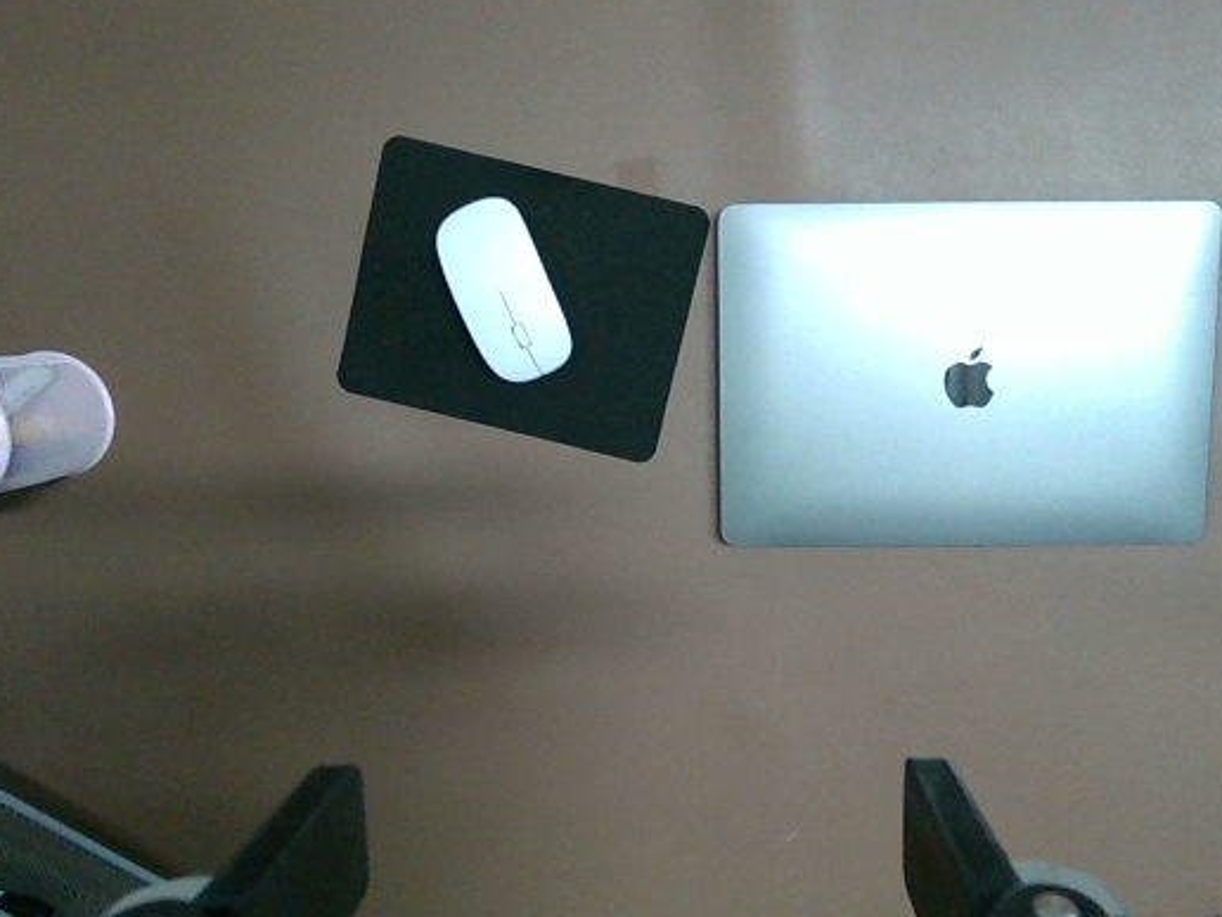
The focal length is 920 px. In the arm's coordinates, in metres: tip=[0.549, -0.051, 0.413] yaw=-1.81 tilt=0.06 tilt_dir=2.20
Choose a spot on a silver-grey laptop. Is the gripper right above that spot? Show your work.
Silver-grey laptop: at (955, 375)
Where the gripper would land: (708, 442)
Offset right in the picture ≈ 0.152 m
Offset up in the picture ≈ 0.041 m
Picture right, in the arm's axes = (cos(yaw), sin(yaw)) = (cos(-1.81), sin(-1.81)) = (-0.237, -0.972)
Picture up, in the arm's axes = (-sin(yaw), cos(yaw)) = (0.972, -0.237)
Move = offset right × picture right + offset up × picture up = 0.152 × (-0.237, -0.972) + 0.041 × (0.972, -0.237) = (0.004, -0.157) m
New position = tip + move = (0.549, -0.051) + (0.004, -0.157) = (0.553, -0.208) m
Length of the move = √(0.004² + (-0.157)²) = 0.157 m
Lined up (within 0.02 m)? 0.157 ≥ 0.02, so no
